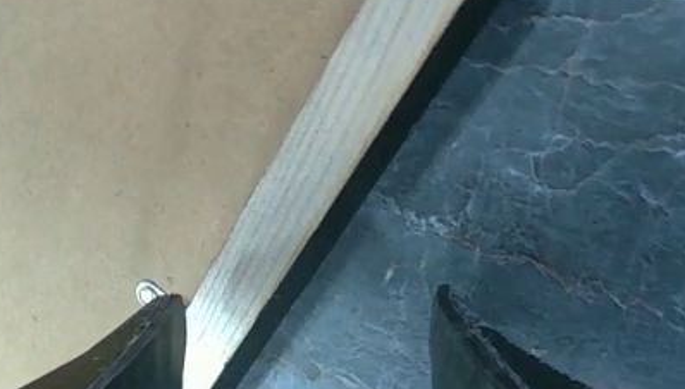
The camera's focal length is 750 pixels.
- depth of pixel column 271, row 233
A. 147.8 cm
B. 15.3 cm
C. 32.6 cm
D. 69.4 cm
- B
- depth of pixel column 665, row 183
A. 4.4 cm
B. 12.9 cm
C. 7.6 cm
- B
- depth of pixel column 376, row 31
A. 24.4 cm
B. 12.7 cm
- B
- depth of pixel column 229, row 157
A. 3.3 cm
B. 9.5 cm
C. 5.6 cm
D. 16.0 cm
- D
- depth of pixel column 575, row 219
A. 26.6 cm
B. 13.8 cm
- B
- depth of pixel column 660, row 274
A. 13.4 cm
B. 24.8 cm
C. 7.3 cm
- A
